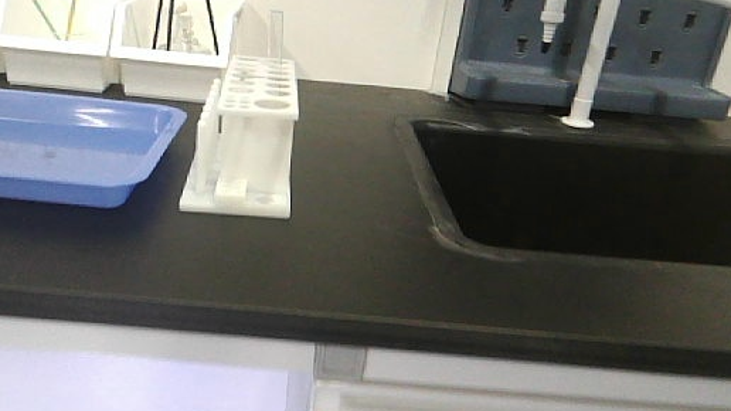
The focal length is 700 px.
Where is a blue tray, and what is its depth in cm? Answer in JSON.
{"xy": [64, 149], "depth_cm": 73.3}
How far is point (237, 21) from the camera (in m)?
1.029
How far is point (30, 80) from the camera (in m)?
0.961
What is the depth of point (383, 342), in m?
0.495
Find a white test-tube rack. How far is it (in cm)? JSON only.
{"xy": [250, 114], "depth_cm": 58.8}
